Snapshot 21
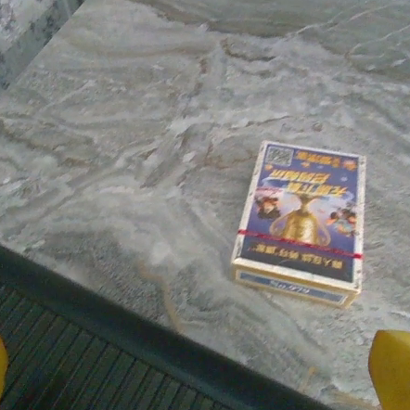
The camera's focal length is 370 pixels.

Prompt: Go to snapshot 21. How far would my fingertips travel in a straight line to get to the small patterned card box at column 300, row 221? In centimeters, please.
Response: around 12 cm

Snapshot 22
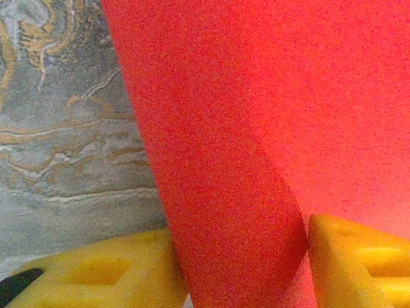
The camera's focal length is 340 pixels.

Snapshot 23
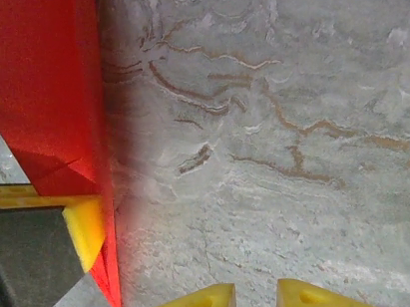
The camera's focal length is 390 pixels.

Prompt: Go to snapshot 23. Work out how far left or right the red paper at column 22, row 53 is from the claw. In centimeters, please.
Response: left: 11 cm

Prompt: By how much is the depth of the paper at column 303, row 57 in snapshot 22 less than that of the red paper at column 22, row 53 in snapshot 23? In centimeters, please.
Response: 10 cm

